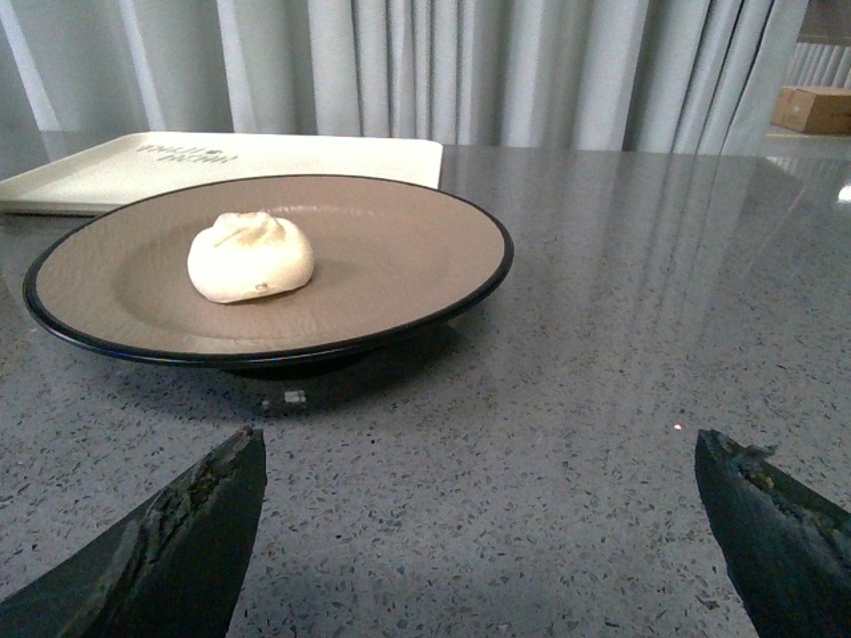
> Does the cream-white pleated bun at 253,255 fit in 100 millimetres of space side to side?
Yes.
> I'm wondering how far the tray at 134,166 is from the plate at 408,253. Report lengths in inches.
I'd say 16.7 inches.
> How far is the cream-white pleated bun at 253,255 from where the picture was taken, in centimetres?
It's about 24.0 centimetres away.
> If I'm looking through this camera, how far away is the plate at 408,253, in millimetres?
Looks like 303 millimetres.
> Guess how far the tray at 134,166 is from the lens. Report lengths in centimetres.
Close to 56.7 centimetres.
